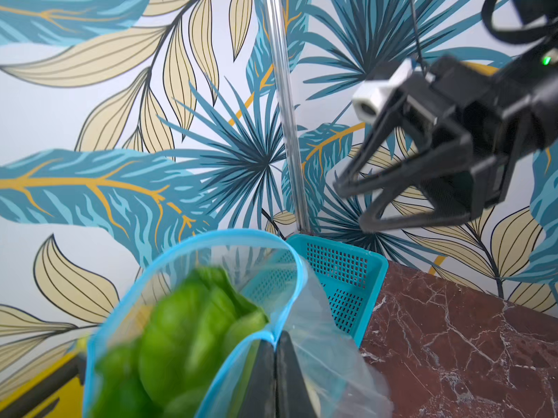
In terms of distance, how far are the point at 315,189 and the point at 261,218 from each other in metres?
0.212

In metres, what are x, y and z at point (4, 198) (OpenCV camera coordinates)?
(-0.414, -0.014, 0.345)

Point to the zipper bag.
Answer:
(289, 253)

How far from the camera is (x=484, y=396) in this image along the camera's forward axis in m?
0.399

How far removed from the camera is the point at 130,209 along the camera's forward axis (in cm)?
47.7

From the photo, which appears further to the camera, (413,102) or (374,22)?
(374,22)

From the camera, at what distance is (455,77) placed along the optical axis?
0.471 ft

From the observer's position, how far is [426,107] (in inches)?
5.63

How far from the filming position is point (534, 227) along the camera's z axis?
47.9cm

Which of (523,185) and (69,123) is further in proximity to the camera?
(523,185)

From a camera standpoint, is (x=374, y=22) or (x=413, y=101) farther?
(x=374, y=22)

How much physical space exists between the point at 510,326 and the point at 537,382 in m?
0.101

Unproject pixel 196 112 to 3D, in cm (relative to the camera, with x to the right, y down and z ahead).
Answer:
(-19.6, -21.2, 54.6)

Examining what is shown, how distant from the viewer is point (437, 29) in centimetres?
44.4

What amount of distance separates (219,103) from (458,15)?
1.646 ft

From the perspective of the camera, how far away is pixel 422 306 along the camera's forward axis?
55.0 centimetres

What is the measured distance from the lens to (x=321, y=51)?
1.985 feet

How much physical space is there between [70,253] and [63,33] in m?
0.342
